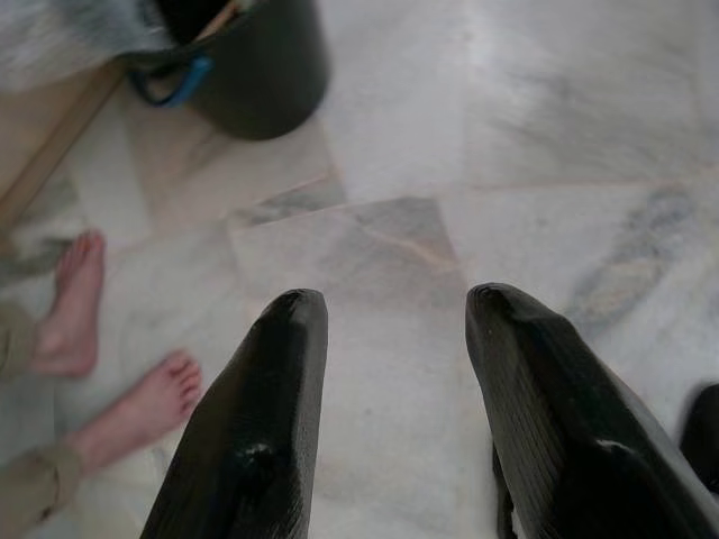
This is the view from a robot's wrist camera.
does the camera sit more than 2000 millimetres from the spot at column 373, row 319
Write 1 for yes and 0 for no.
0
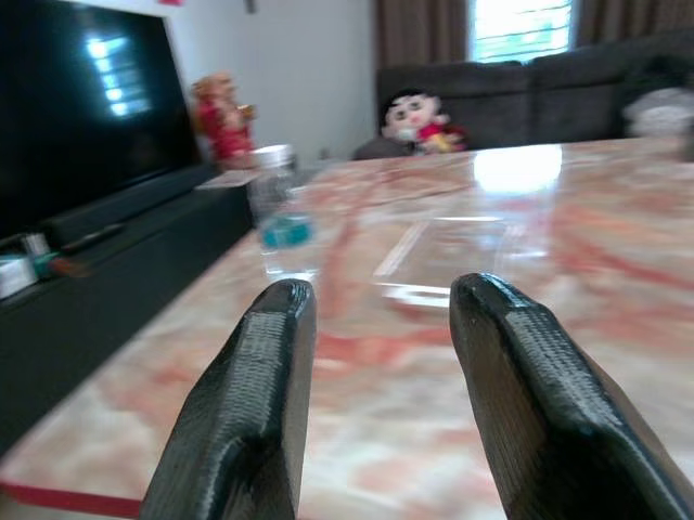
does the camera sit more than 100 millimetres from the spot at column 345, row 464
Write 1 for yes and 0 for no.
1
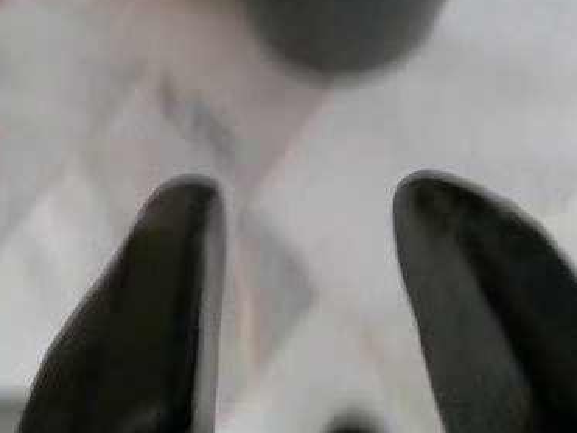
does the camera sit more than 300 millimetres from the spot at column 75, row 0
Write 1 for yes and 0 for no.
1
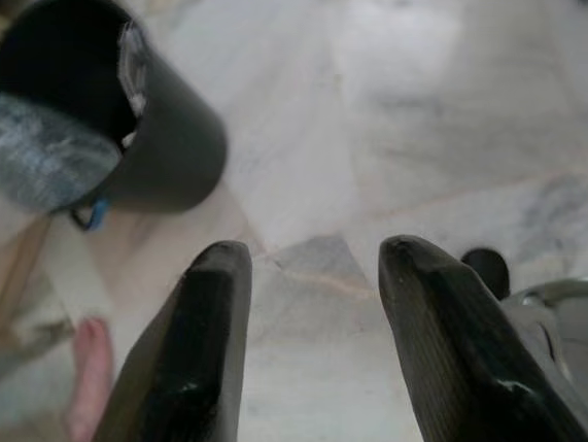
does the camera sit more than 400 millimetres from the spot at column 191, row 39
Write 1 for yes and 0 for no.
1
